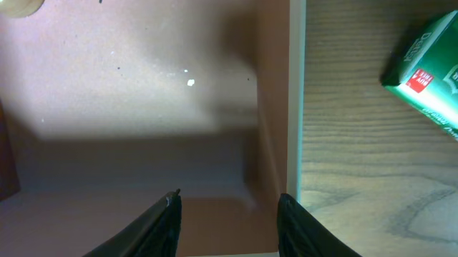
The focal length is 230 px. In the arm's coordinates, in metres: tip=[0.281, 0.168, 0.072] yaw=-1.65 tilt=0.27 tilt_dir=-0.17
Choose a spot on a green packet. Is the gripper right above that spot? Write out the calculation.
Green packet: at (420, 79)
Going straight down, the gripper lands at: (224, 154)
Gap right in the picture ≈ 0.122 m
Gap up in the picture ≈ 0.057 m
Picture right, in the arm's axes = (cos(yaw), sin(yaw)) = (cos(-1.65), sin(-1.65)) = (-0.079, -0.997)
Picture up, in the arm's axes = (-sin(yaw), cos(yaw)) = (0.997, -0.079)
Move = gap right · picture right + gap up · picture up = 0.122 · (-0.079, -0.997) + 0.057 · (0.997, -0.079) = (0.047, -0.126) m
New position = tip + move = (0.281, 0.168) + (0.047, -0.126) = (0.328, 0.042) m
Distance to move = √(0.047² + (-0.126)²) = 0.134 m
Lined up (within 0.02 m)? 0.134 ≥ 0.02, so no
